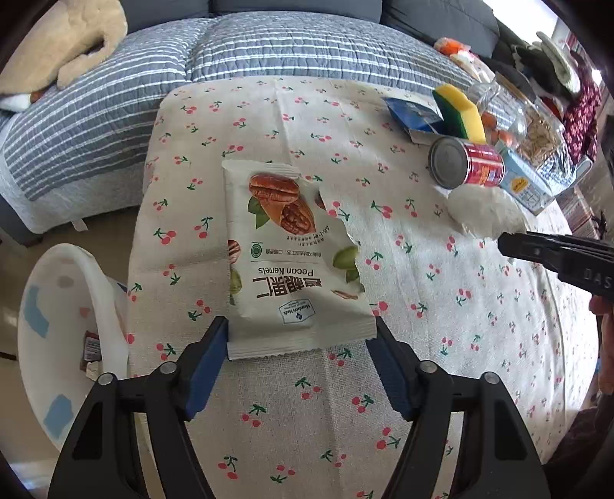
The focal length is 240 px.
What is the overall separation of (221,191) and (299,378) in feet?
0.42

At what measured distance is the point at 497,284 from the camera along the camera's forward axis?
0.15 metres

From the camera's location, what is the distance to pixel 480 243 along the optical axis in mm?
167

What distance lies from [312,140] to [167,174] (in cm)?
12.4

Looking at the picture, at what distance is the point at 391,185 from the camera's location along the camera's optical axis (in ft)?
0.57

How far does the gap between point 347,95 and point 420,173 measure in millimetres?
135

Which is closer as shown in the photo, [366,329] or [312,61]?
[366,329]

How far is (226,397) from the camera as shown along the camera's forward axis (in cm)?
10.2

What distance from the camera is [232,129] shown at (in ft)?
0.60

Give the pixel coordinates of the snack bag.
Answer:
(293, 261)

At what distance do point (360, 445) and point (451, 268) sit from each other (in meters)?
0.14

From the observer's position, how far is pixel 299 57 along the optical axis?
0.24m

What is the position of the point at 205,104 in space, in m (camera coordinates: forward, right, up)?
(0.194, -0.099, 0.162)

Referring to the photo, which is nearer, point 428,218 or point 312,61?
point 428,218

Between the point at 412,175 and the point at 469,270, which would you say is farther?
the point at 412,175

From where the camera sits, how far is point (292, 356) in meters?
0.12

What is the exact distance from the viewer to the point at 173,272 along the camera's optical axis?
128mm

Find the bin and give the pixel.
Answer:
[57, 326]

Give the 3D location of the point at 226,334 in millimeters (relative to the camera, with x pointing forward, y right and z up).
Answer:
(96, -32, -33)
